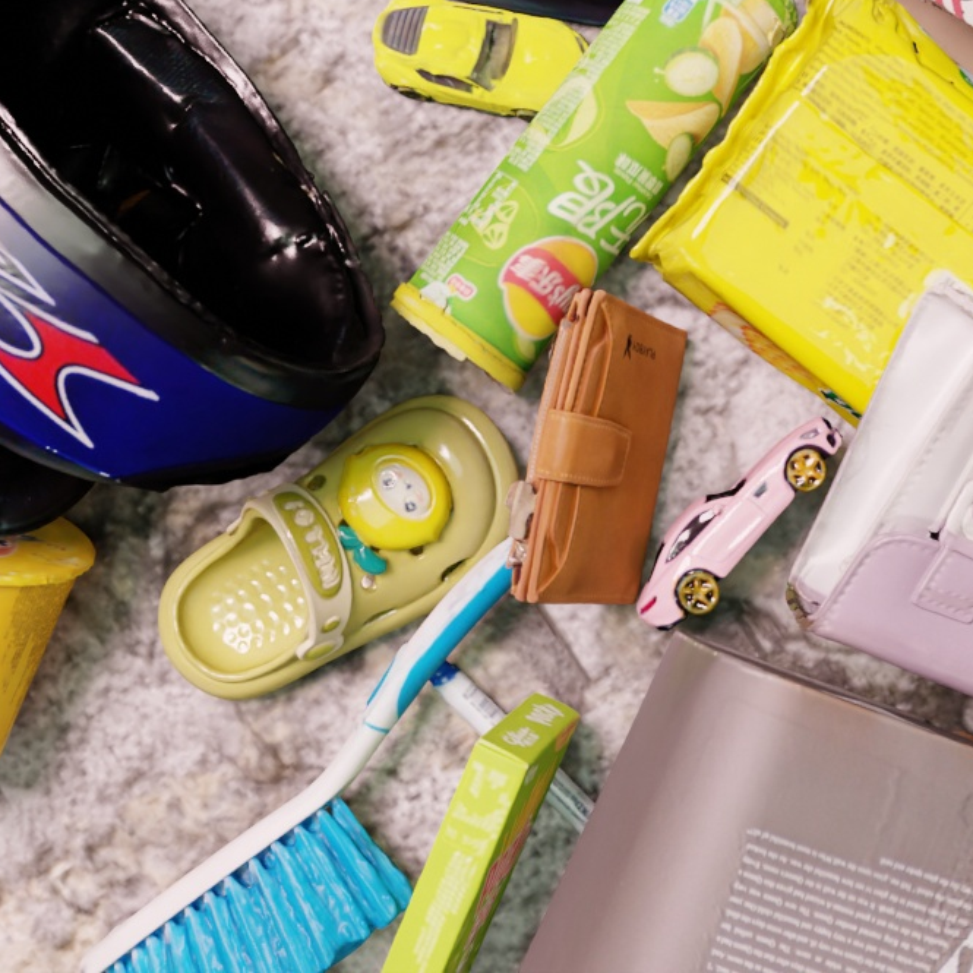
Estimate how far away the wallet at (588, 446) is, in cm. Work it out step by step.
Edges: (622, 299), (562, 603)
Real size ~ 13.5 cm
Size in the image = sqrt((622 - 562)**2 + (603 - 299)**2) = 310 px
Focal length ~ 1340 px
Depth = focal length * real size / size in the image = 1340 * 13.5 / 310 = 58.4 cm
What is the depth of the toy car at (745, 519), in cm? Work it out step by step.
Edges: (822, 418), (644, 622)
Real size ~ 12.2 cm
Size in the image = sqrt((822 - 644)**2 + (622 - 418)**2) = 271 px
Depth = focal length * real size / size in the image = 1340 * 12.2 / 271 = 60.3 cm
